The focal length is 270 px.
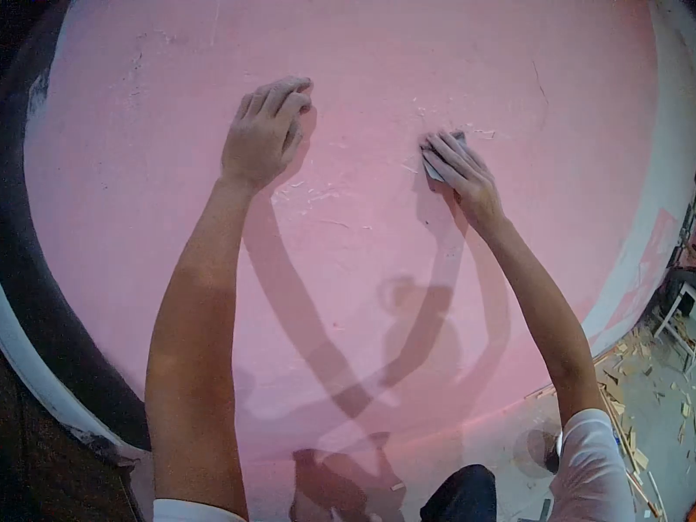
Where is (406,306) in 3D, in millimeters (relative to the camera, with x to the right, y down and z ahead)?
(122, 97, 551)

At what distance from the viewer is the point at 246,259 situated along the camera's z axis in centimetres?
42.4

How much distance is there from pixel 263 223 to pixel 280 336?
25.0 centimetres

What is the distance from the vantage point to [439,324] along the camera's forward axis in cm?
61.0

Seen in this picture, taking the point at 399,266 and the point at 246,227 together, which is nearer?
the point at 246,227

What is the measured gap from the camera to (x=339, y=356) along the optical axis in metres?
0.602

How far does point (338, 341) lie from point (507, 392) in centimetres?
111.0

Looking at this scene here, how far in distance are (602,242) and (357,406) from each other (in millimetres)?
2693

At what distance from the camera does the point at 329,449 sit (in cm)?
98.3

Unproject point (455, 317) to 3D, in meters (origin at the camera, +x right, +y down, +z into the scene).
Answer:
(0.263, 0.139, 0.611)

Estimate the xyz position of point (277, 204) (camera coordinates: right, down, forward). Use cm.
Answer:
(-10.7, -8.5, 38.7)

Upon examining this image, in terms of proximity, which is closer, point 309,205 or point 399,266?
point 309,205

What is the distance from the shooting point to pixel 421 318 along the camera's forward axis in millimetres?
582

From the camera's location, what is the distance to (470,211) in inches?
14.38

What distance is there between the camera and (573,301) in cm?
210.4

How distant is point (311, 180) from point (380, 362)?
479 mm

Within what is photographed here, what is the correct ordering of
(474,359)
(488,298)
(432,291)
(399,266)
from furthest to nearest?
(474,359) > (488,298) > (432,291) > (399,266)

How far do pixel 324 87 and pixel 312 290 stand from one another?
0.347 meters

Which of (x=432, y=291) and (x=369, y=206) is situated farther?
(x=432, y=291)

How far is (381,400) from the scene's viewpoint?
2.505ft

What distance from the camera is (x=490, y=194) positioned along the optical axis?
33.9 cm

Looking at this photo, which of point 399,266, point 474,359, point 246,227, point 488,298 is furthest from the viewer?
point 474,359

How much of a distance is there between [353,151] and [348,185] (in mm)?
52
